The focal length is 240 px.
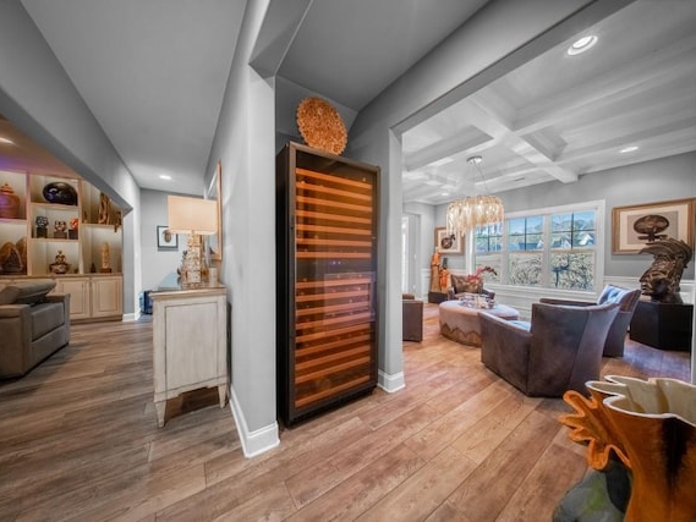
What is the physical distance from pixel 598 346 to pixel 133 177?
22.4ft

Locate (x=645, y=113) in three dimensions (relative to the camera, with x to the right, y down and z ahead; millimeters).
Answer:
(3150, -1575, 2747)

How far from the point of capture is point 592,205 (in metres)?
4.45

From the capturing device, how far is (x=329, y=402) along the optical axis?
72.8 inches

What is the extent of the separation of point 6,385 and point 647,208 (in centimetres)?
823

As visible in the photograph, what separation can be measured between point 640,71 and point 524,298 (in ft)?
13.5

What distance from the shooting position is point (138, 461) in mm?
1391

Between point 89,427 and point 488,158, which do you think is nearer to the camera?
point 89,427

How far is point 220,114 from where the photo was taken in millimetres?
2541

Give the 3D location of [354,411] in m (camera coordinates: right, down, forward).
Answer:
(0.04, 1.17, 1.91)

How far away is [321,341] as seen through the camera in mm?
1898

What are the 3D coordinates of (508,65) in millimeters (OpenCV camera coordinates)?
(955, -1177, 1516)

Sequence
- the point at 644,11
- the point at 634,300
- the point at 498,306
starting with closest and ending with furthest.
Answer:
the point at 644,11 < the point at 634,300 < the point at 498,306

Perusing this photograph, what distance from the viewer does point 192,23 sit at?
5.23 feet

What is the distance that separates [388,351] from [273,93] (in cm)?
215

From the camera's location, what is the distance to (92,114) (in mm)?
2471

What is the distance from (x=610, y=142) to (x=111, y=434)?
6019 mm

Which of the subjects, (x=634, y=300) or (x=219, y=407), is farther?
(x=634, y=300)

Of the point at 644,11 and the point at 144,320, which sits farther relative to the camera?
the point at 144,320

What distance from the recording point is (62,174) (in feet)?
12.7

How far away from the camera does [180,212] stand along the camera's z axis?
83.2 inches

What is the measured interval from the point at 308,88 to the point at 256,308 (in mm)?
1961

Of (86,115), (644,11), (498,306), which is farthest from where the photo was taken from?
(498,306)
